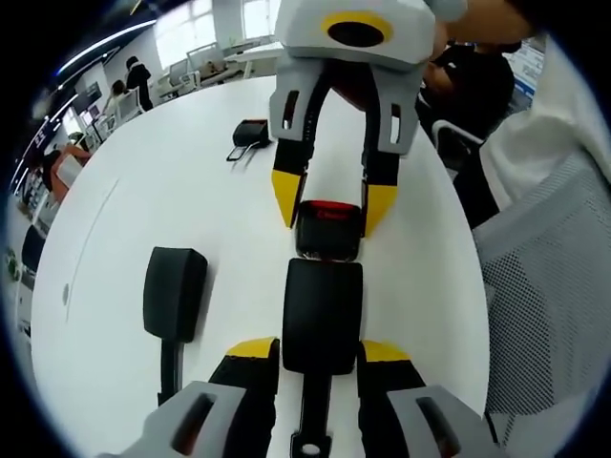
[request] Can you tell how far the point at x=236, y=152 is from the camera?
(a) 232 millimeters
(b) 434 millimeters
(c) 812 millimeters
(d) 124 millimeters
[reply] a
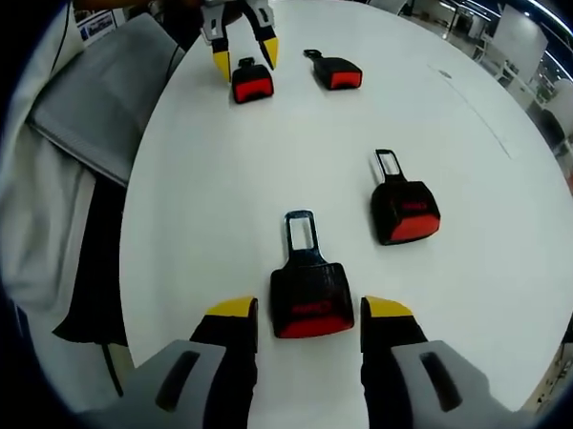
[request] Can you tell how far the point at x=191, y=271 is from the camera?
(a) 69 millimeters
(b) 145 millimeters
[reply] b
